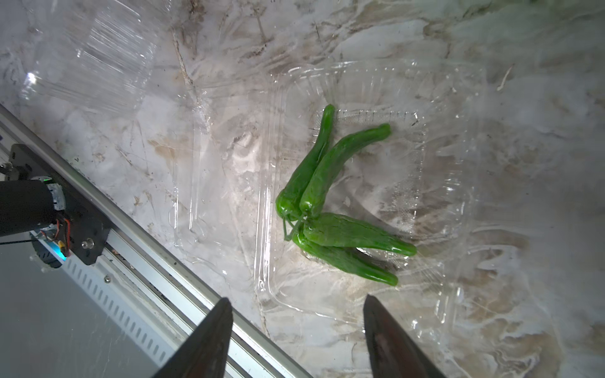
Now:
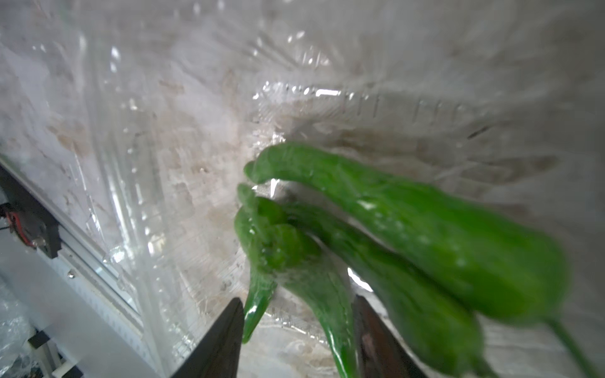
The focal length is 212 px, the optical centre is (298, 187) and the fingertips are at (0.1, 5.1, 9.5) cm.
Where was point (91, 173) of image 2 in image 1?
[178, 173]
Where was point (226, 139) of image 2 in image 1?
[304, 138]
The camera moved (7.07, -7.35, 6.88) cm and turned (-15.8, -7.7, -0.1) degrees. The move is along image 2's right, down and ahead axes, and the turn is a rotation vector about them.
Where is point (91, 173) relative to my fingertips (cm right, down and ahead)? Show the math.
In image 1: (178, 173)
Lens distortion: small
Corrected for the turn = (178, 173) rotated by (15.8, 7.7, 0.1) degrees = (208, 114)
Parallax in x = 208 - 91 = 117 px
Pixels from centre = 208 - 298 = -90 px
Depth = (focal length × move right - pixels from centre × move ahead) / parallax = (212 × 7.07 - (-90) × 6.88) / 117 = (1498.84 - (-619.2)) / 117 = 2118.04 / 117 = 18.1 cm
Right of the camera = (x - centre x) × depth / focal length = (91 - 298) × 18.1 / 212 = -17.7 cm
Down from the camera = (y - centre y) × depth / focal length = (173 - 187) × 18.1 / 212 = -1.2 cm
Offset = (right, down, depth) - fingertips = (-17.7, -1.2, 18.1) - (0.1, 5.1, 9.5) = (-17.8, -6.3, 8.6) cm
Is that point where the fingertips would close? no
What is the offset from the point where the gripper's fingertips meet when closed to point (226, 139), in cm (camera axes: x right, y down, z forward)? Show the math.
In image 1: (304, 138)
Lens distortion: small
Corrected for the turn = (304, 138) rotated by (15.8, 7.7, 0.1) degrees = (335, 69)
Parallax in x = 335 - 226 = 109 px
Pixels from centre = 335 - 298 = 37 px
Depth = (focal length × move right - pixels from centre × move ahead) / parallax = (212 × 7.07 - 37 × 6.88) / 109 = (1498.84 - 254.56) / 109 = 1244.28 / 109 = 11.4 cm
Right of the camera ≈ -3.9 cm
Down from the camera ≈ -2.4 cm
Offset = (right, down, depth) - fingertips = (-3.9, -2.4, 11.4) - (0.1, 5.1, 9.5) = (-4.0, -7.5, 1.9) cm
Is that point where the fingertips would close? no
